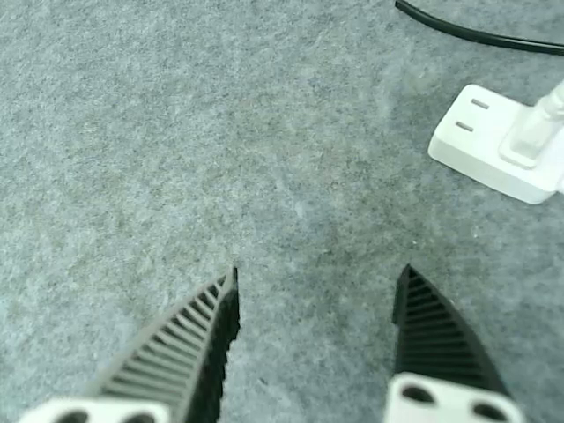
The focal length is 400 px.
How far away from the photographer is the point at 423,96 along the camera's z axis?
0.631ft

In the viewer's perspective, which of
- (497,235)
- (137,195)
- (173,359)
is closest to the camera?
(173,359)

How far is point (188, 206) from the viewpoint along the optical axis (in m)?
0.206

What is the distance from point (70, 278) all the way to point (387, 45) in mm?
205

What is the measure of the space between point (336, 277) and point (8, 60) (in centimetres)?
28.2

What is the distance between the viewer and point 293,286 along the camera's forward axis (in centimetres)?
17.8

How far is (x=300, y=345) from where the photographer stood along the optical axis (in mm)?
169

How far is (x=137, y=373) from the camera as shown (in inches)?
3.28

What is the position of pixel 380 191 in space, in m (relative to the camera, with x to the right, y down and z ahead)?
(0.046, -0.009, 0.182)

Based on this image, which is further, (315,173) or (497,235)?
(315,173)

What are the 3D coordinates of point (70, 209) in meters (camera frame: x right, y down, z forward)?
(-0.118, -0.002, 0.225)

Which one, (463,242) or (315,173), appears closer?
(463,242)

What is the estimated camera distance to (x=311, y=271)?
0.178 m

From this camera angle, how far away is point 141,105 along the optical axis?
237mm

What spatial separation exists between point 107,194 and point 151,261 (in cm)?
5.1

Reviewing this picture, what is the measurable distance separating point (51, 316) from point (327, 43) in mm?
204

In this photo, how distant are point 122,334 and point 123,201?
0.070 meters

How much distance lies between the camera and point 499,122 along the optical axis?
6.17 inches

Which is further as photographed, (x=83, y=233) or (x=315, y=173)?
(x=83, y=233)

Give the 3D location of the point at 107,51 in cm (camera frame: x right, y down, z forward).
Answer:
(-11.2, -10.5, 26.0)

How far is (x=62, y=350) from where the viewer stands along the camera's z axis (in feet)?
0.644

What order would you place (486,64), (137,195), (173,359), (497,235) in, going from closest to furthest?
1. (173,359)
2. (497,235)
3. (486,64)
4. (137,195)

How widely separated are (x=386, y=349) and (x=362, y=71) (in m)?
0.135
